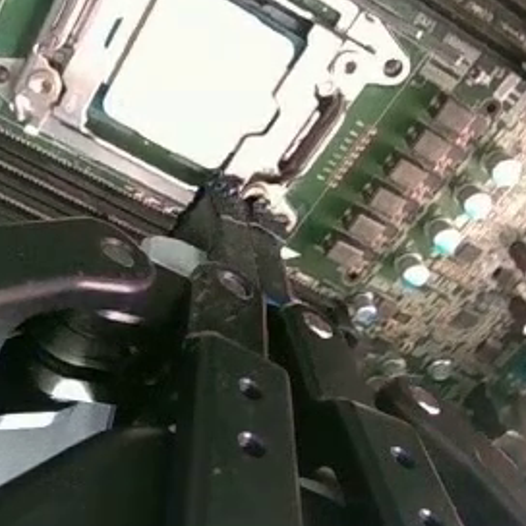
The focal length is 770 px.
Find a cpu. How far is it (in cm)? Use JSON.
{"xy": [194, 64], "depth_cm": 20.4}
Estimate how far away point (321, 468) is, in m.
0.096
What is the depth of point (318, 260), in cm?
24.6
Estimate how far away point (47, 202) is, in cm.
23.5
